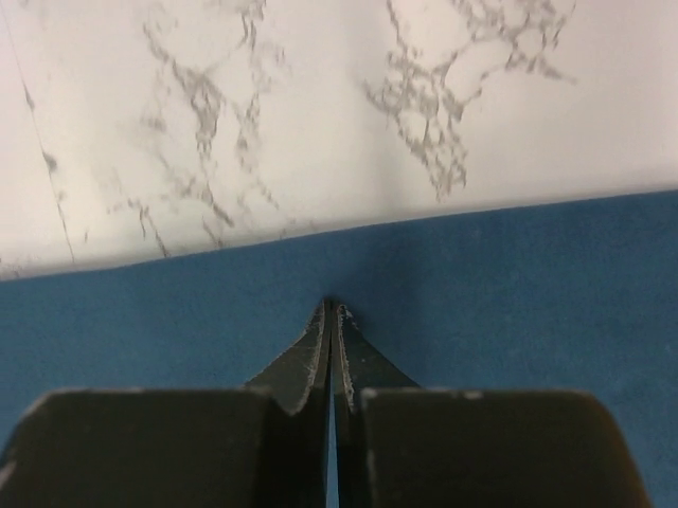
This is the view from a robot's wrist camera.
Depth estimate for the surface at <317, 311>, please. Answer: approx. 5in
What's the distance from my viewpoint to the surface at <469, 155>? Answer: approx. 6in
At what distance from the camera does the surface at <540, 321> appear? Answer: approx. 5in
Tell me the distance from the viewpoint to the surface at <233, 51>. Answer: approx. 6in
Does the surface at <164, 78> sit beyond the 2.6in mark from the camera? Answer: yes
Depth to the surface at <355, 182>, please. Answer: approx. 6in
